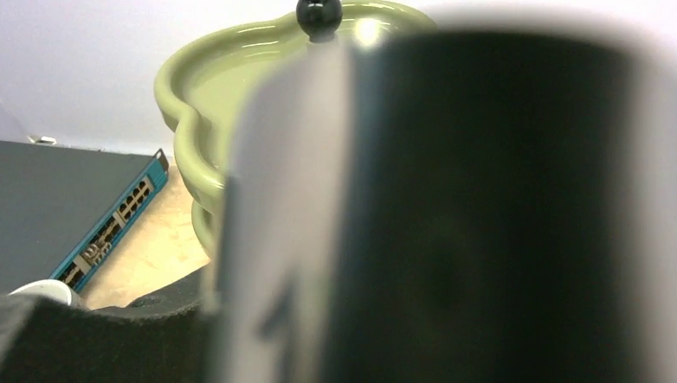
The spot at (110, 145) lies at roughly 25 in from the camera.
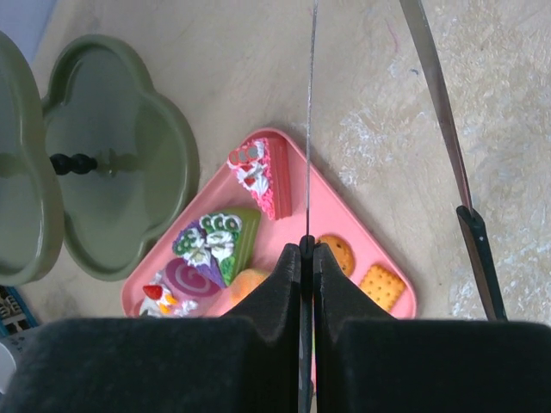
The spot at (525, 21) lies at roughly 9 in from the camera.
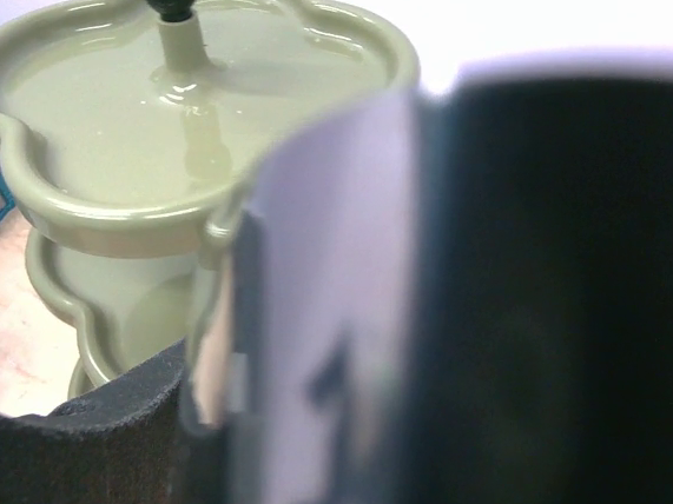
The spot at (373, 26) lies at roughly 10 in from the camera.
